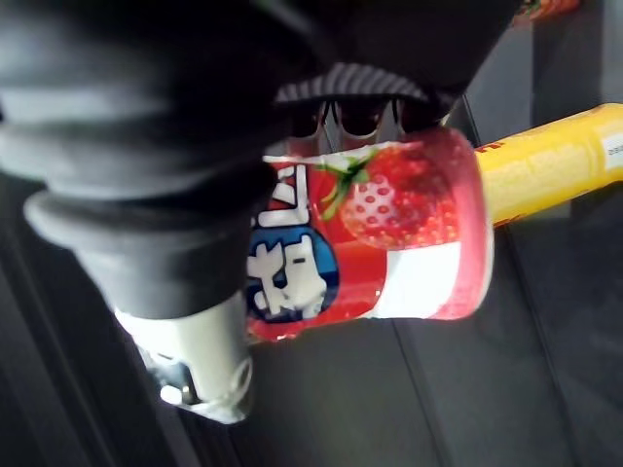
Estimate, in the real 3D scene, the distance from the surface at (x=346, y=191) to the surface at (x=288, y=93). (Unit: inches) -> Around 1.3 in, point to point.
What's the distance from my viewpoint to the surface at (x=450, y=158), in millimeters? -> Depth: 88 mm.
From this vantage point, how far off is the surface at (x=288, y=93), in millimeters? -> Depth: 68 mm.
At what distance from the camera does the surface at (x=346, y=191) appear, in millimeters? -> About 91 mm.
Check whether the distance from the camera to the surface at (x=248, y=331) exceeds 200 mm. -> No
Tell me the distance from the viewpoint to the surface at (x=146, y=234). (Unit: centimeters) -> It's roughly 4.9 cm from the lens.
